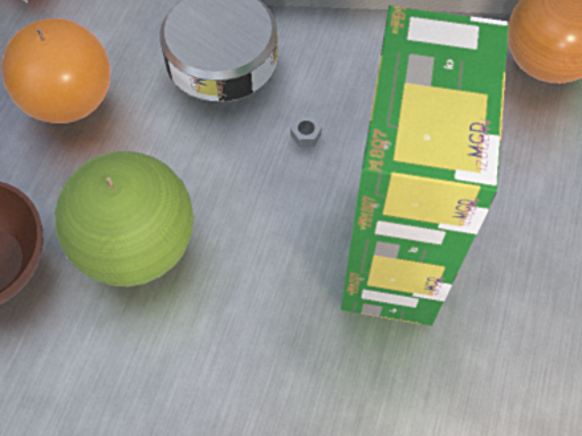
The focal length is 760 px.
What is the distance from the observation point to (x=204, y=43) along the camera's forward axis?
540 millimetres

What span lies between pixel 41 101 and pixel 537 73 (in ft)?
1.125

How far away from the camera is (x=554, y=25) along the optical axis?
1.680 feet

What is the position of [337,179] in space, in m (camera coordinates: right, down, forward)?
(0.032, -0.027, 0.529)

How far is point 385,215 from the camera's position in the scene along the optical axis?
36.1cm

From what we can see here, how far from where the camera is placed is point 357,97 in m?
0.561

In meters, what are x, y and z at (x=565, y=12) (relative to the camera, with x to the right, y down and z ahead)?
(0.185, -0.139, 0.511)

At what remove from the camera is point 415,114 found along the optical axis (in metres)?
0.341

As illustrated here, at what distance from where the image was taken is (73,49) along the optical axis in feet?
1.651

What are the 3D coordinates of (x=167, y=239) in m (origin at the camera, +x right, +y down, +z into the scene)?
(-0.072, 0.012, 0.447)

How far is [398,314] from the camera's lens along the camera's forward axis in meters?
0.473

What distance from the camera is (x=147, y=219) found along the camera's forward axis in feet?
1.434

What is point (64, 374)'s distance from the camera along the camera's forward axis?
1.536 ft
